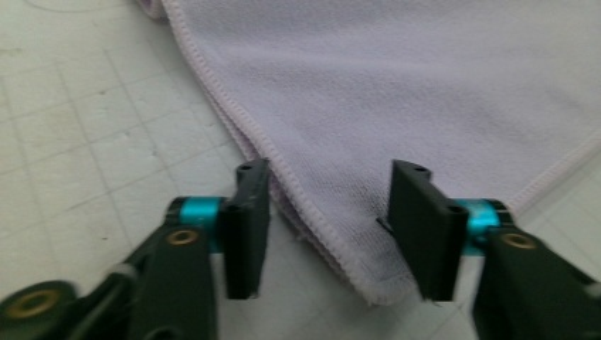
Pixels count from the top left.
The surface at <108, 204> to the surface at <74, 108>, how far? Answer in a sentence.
Measured in 3D, the distance from the surface at <108, 204> to the surface at <74, 108> is 47 mm.
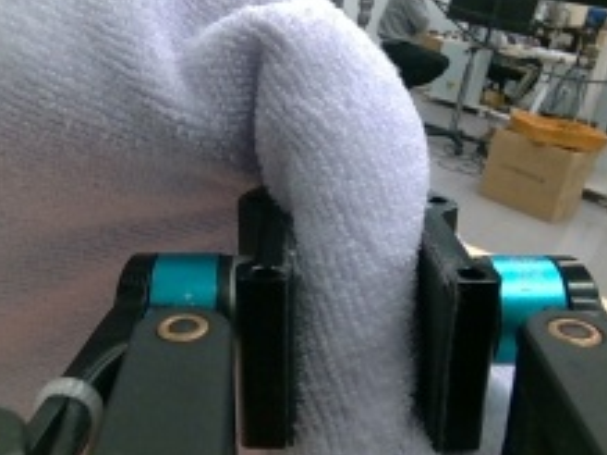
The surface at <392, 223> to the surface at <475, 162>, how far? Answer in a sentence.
Measured in 3D, the distance from the surface at <392, 223> to the surface at <475, 162> is 3791 mm.
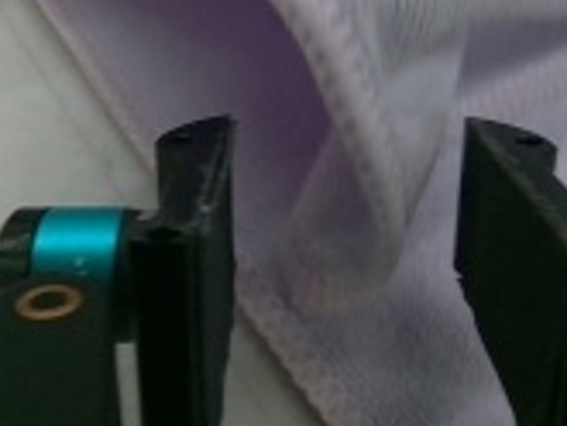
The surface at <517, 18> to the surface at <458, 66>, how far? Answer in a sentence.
Measured in 3D, the distance from the surface at <517, 18> to the surface at <458, 66> is 17 mm.
